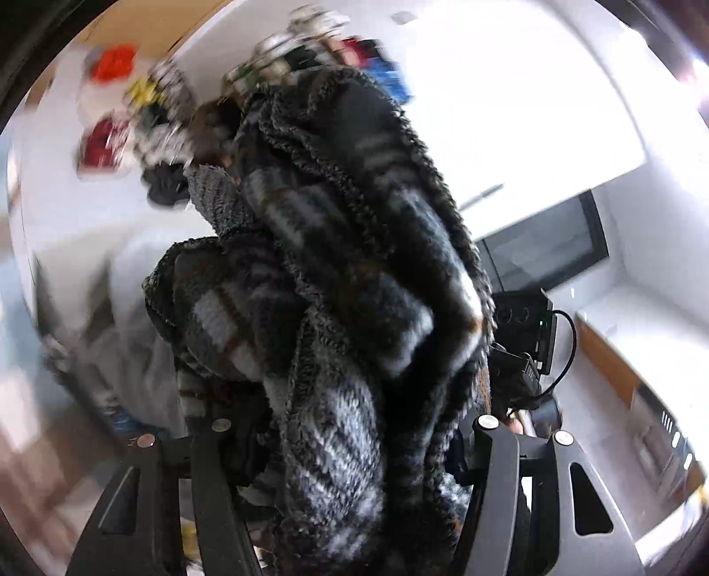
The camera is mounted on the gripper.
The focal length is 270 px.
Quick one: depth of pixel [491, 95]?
94.7 cm.

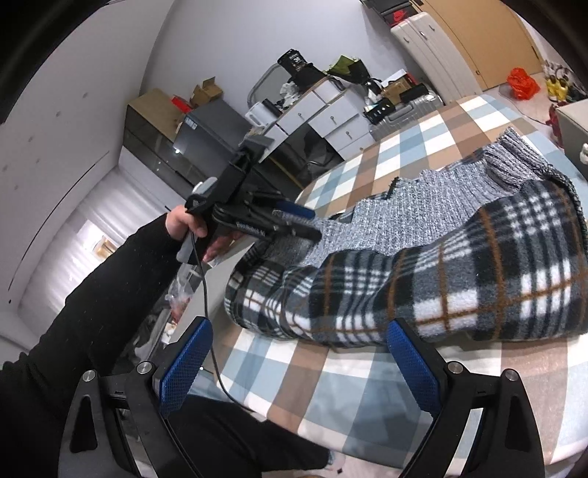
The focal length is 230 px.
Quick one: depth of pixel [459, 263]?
10.8 cm.

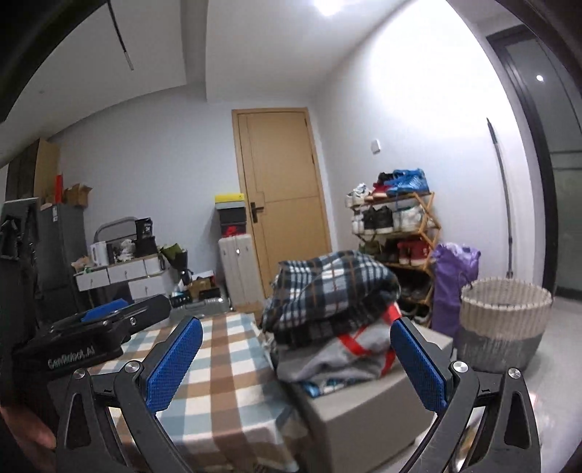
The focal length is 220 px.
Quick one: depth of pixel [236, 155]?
209.5 cm.

